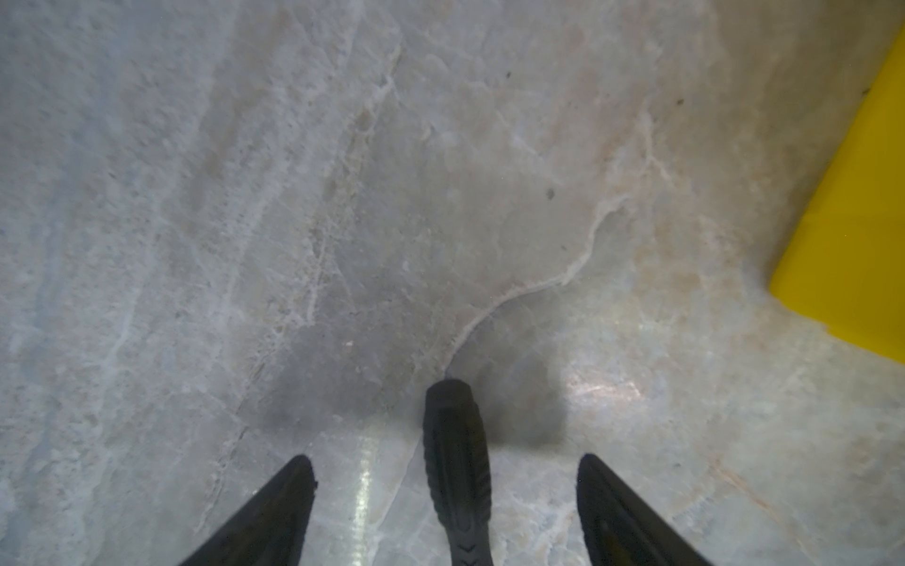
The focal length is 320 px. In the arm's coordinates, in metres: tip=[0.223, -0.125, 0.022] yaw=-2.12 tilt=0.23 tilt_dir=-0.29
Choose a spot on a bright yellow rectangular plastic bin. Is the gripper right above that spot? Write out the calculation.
Bright yellow rectangular plastic bin: pixel (821, 287)
Spot straight below the gripper: (443, 471)
Offset right in the image ≈ 0.090 m
Offset up in the image ≈ 0.055 m
Image right, in the arm's axes = (cos(yaw), sin(yaw)) = (cos(-2.12), sin(-2.12)) = (-0.522, -0.853)
Image up, in the arm's axes = (-sin(yaw), cos(yaw)) = (0.853, -0.522)
Move = offset right * image right + offset up * image up = 0.090 * (-0.522, -0.853) + 0.055 * (0.853, -0.522) = (0.000, -0.105) m
Target = tip + move = (0.223, -0.125) + (0.000, -0.105) = (0.223, -0.230) m
Length of the move = sqrt(0.000^2 + (-0.105)^2) = 0.105 m
Lined up (within 0.02 m)? 0.105 >= 0.02, so no
